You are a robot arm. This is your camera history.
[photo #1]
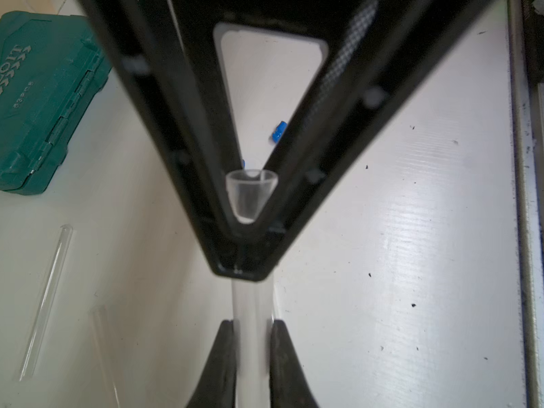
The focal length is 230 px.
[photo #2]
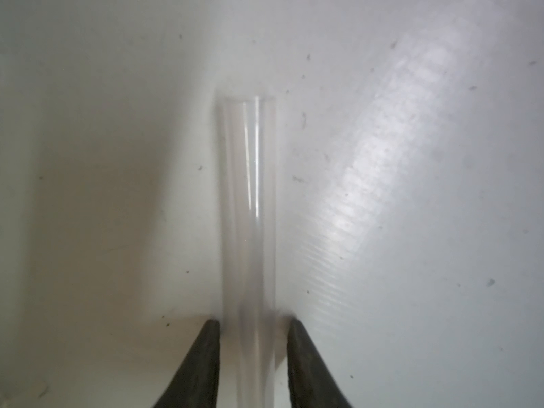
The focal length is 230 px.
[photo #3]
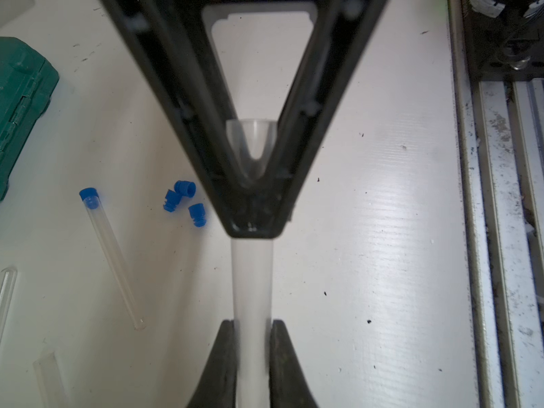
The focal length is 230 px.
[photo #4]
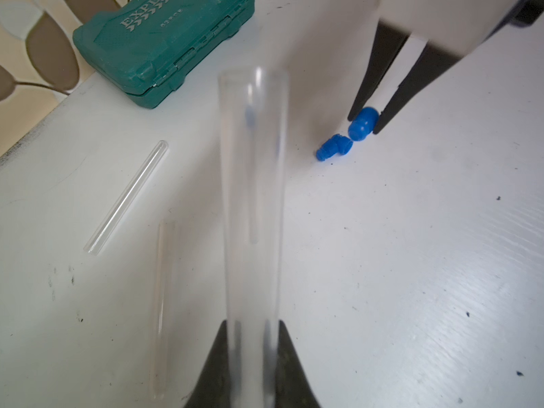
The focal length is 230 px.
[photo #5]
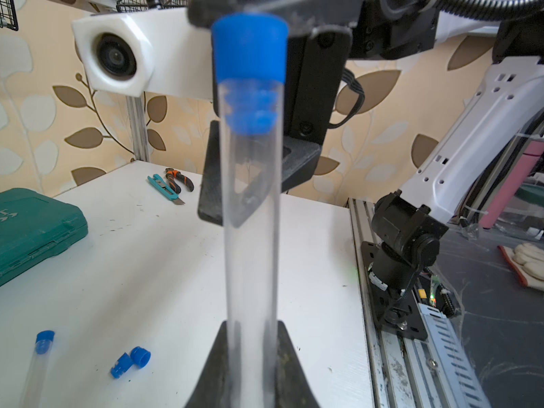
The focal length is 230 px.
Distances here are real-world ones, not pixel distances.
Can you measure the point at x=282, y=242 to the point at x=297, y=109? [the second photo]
around 0.043 m

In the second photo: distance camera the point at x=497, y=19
around 0.068 m

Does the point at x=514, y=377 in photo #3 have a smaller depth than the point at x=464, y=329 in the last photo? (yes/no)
yes

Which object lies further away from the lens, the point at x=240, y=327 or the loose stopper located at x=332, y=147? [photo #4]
the loose stopper located at x=332, y=147

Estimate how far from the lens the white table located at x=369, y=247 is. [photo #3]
around 0.220 m

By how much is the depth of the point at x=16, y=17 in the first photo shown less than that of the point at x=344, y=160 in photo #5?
0.361 m

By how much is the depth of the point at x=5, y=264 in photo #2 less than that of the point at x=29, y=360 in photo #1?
0.136 m

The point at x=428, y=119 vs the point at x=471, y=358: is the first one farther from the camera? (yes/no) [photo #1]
yes

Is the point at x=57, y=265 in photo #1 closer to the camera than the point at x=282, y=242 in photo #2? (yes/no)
no

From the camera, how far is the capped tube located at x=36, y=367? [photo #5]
around 0.234 m

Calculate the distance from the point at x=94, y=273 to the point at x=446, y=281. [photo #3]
around 0.340 m

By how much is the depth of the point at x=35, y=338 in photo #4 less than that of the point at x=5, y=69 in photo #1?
0.064 m

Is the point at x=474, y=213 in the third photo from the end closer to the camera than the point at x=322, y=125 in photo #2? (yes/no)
no

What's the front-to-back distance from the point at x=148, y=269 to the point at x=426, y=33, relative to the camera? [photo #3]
around 0.055 m

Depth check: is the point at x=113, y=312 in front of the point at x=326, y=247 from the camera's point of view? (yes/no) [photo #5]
yes

